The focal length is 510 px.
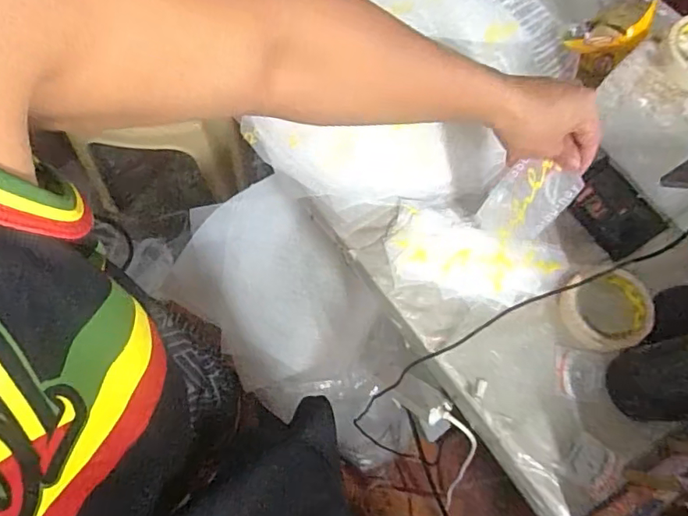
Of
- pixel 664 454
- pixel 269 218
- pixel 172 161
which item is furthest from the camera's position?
pixel 172 161

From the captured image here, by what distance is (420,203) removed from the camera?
0.654m

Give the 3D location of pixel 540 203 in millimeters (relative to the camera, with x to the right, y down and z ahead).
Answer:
(199, -55, 559)

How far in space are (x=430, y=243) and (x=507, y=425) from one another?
22.2 centimetres

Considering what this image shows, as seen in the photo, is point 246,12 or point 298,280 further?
point 298,280

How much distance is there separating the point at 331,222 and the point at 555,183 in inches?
9.58

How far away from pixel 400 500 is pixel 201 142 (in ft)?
3.075

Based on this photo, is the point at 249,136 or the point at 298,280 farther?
the point at 298,280

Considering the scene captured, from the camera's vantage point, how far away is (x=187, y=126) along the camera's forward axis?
1013mm

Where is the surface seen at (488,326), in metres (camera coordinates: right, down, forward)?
(0.161, 0.078, 0.597)

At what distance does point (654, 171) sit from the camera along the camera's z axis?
25.72 inches

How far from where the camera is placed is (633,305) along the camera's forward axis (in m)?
0.624

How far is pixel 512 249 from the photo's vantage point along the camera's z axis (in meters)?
0.650

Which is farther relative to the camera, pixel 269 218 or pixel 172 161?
pixel 172 161

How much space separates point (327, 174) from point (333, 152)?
0.038 metres

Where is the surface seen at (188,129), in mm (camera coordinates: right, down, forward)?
(-311, -254, 1011)

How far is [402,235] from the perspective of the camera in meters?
0.632

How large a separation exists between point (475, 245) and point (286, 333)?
1.328 feet

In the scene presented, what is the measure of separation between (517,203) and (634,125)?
8.04 inches

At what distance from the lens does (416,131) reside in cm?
69.3

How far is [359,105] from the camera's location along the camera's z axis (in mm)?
385

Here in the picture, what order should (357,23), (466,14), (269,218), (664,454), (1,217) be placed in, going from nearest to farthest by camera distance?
(1,217)
(357,23)
(664,454)
(466,14)
(269,218)

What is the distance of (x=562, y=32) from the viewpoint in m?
0.787
